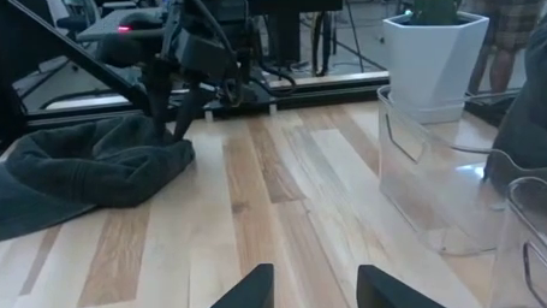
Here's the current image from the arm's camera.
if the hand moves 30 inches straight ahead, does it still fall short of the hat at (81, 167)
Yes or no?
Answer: no
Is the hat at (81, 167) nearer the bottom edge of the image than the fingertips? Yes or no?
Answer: No.
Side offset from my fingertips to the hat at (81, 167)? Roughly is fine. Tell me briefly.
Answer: It comes to 9 inches left.
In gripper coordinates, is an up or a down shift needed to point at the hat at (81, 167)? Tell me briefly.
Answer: Shift down.
